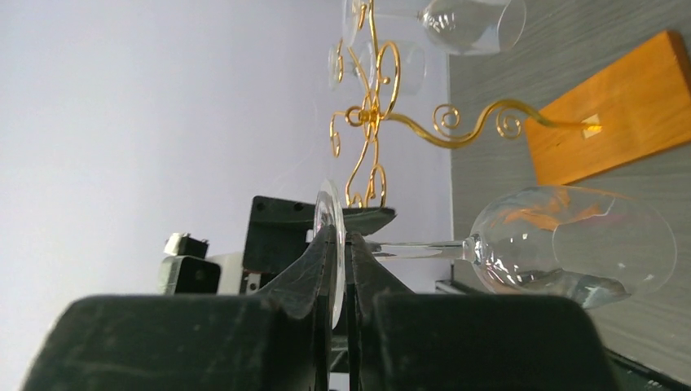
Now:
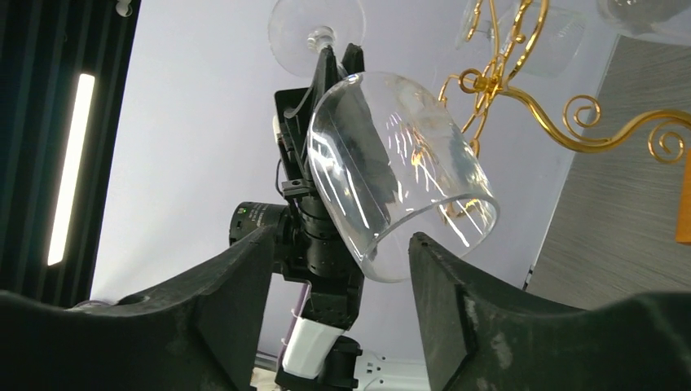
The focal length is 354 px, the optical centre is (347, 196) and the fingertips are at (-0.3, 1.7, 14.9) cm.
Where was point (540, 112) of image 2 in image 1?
[417, 126]
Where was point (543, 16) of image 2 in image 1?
[398, 61]
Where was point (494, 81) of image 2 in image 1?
[374, 112]
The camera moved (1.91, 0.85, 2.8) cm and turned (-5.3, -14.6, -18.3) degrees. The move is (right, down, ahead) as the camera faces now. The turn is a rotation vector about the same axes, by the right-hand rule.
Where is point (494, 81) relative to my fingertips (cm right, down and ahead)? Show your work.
Match in image 1: (374, 112)
Lens distortion: small, but the parallax is too slight for a reliable depth
Estimated depth: about 31.0 cm
Right of the camera: about 13.0 cm
Down from the camera: about -10.2 cm
From the fingertips = (right, down, depth) - fingertips = (13.0, -10.2, 31.0) - (-0.3, 1.7, 14.9) = (13.3, -11.9, 16.1) cm
Between the fingers? no
